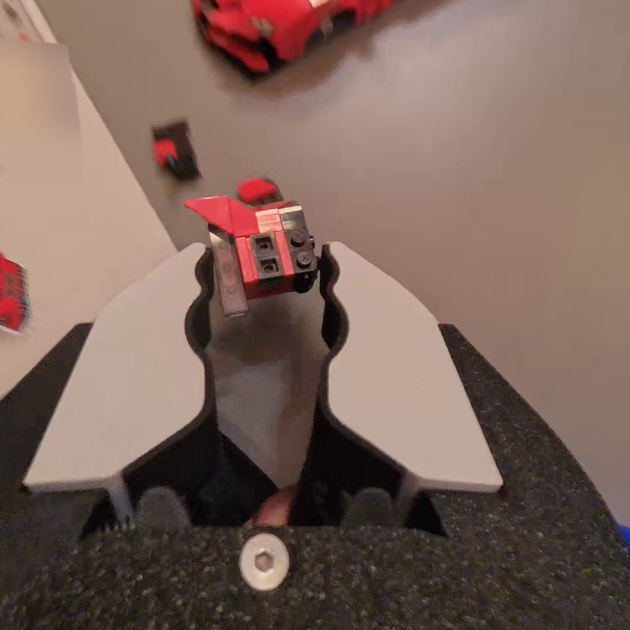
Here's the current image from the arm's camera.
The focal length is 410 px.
| larger camera distance the point at <475, 304> or the point at <339, 454> | point at <475, 304> |
| larger camera distance the point at <345, 459> or the point at <345, 20> | point at <345, 20> |
| larger camera distance the point at <442, 328> or the point at <76, 214> | point at <76, 214> |
| viewer distance to the point at <268, 467> (centimeters) | 17.0 |
| the point at <442, 328> ↔ the point at <268, 467> distance (centimeters) | 10.5 |
| dist the point at <345, 20> to the point at <475, 304> (centimeters) | 13.5 |
